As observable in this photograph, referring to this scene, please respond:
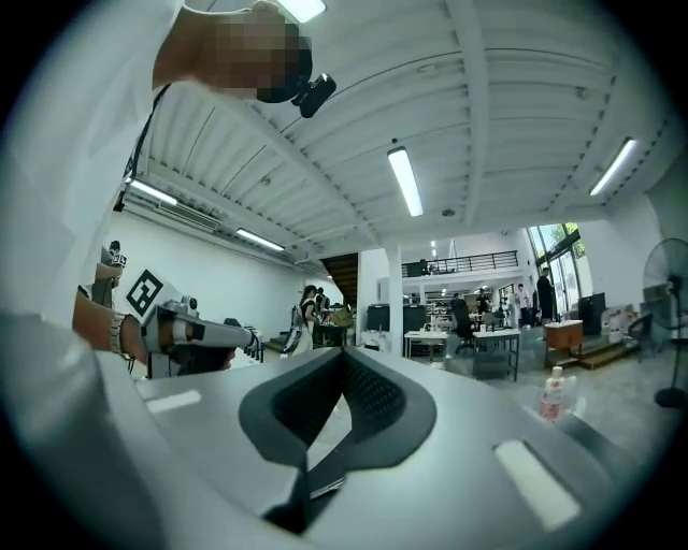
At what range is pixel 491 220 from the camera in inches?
91.89

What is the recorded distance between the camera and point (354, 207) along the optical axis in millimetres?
2614

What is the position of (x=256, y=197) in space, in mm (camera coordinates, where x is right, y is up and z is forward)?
(-1464, 1238, 2358)

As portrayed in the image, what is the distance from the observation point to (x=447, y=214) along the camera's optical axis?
197.6 cm

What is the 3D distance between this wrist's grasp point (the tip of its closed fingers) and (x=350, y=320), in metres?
3.85

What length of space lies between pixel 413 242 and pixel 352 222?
130.3 cm

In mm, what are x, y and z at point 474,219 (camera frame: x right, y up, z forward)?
(2437, 987, 2518)

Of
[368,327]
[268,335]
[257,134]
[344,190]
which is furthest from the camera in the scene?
[268,335]

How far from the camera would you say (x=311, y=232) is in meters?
3.57

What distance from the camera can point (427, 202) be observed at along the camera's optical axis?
231.0 cm

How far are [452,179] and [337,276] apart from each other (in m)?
3.86

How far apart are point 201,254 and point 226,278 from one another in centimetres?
89.8

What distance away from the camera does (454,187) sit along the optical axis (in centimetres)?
189.8

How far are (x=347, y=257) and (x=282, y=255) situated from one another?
6.664 feet

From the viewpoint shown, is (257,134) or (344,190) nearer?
(257,134)

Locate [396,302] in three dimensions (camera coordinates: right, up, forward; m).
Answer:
(0.978, -0.585, 3.018)

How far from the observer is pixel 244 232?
2.90 m

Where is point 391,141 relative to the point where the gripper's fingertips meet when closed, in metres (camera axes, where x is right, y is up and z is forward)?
(0.495, 1.422, 1.293)

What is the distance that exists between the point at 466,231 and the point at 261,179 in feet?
11.71

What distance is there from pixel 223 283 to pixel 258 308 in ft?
4.16

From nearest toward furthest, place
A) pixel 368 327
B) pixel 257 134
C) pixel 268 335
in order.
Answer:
1. pixel 257 134
2. pixel 368 327
3. pixel 268 335

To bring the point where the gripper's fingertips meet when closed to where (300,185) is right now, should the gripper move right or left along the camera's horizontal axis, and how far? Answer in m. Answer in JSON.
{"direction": "left", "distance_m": 0.635}

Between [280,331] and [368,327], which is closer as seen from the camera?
[368,327]

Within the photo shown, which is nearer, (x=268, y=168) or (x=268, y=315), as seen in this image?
(x=268, y=168)

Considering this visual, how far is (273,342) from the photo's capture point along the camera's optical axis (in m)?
4.39

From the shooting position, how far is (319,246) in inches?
170.32

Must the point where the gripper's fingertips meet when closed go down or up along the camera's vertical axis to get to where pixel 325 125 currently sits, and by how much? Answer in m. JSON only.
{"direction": "up", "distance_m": 1.490}
